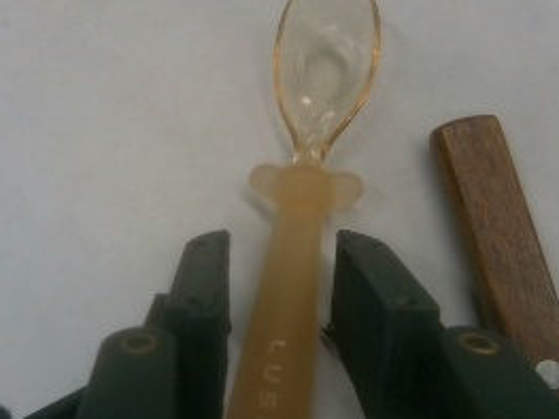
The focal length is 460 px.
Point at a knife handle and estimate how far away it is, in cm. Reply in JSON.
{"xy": [519, 300], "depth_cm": 10.1}
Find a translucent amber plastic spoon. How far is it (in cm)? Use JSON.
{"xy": [328, 35], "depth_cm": 13.3}
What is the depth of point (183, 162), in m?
0.13
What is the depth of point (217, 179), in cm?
12.4
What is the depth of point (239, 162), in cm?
12.5
